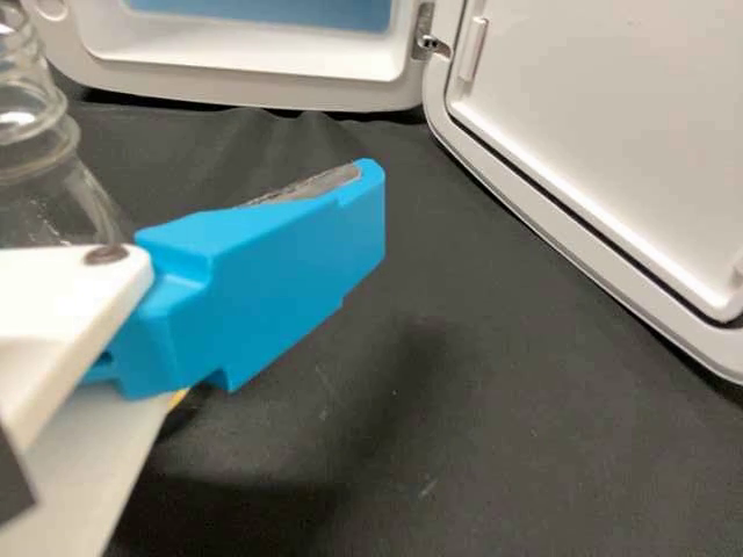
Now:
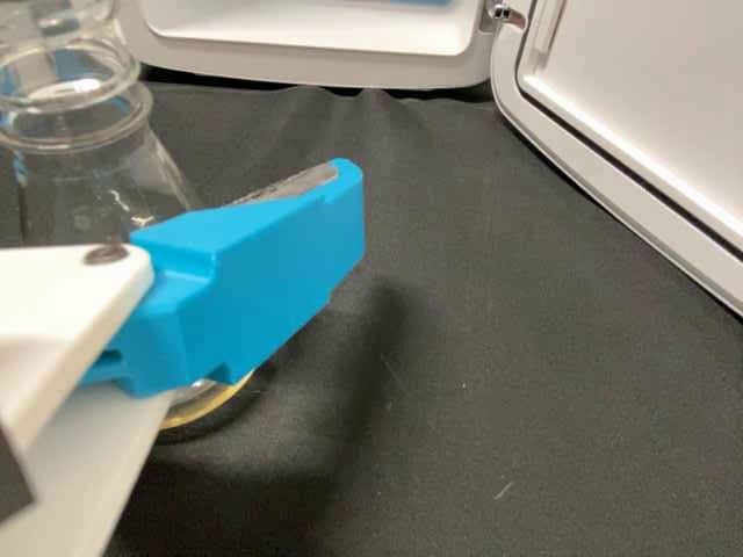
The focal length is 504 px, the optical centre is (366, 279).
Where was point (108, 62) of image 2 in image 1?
[38, 97]
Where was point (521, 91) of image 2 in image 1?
[450, 115]
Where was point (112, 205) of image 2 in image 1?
[40, 232]
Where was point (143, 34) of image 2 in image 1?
[82, 57]
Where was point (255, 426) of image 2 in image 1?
[192, 440]
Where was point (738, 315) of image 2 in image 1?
[641, 319]
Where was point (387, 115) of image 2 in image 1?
[327, 136]
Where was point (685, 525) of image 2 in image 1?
[590, 511]
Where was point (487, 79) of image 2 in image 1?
[420, 103]
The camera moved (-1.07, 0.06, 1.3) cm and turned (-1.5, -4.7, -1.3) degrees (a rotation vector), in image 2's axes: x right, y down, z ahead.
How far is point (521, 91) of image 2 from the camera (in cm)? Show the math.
In image 1: (450, 115)
Lens distortion: small
Without the rotation = (450, 115) rotated by (1.5, 4.7, 1.3) degrees = (498, 100)
Shift in x = 498 − 521 = -23 px
Pixels from centre = 498 − 366 = 132 px
Depth = (focal length × move right − pixels from centre × move ahead) / shift = (504 × (-1.07) − 132 × 1.3) / (-23) = (-539.28 − 171.6) / (-23) = -710.88 / (-23) = 30.9 cm
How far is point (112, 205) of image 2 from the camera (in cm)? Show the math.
In image 1: (40, 232)
Lens distortion: small
Without the rotation = (40, 232) rotated by (1.5, 4.7, 1.3) degrees = (96, 215)
Shift in x = 96 − 112 = -16 px
Pixels from centre = 96 − 366 = -270 px
Depth = (focal length × move right − pixels from centre × move ahead) / shift = (504 × (-1.07) − (-270) × 1.3) / (-16) = (-539.28 − (-351)) / (-16) = -188.28 / (-16) = 11.8 cm
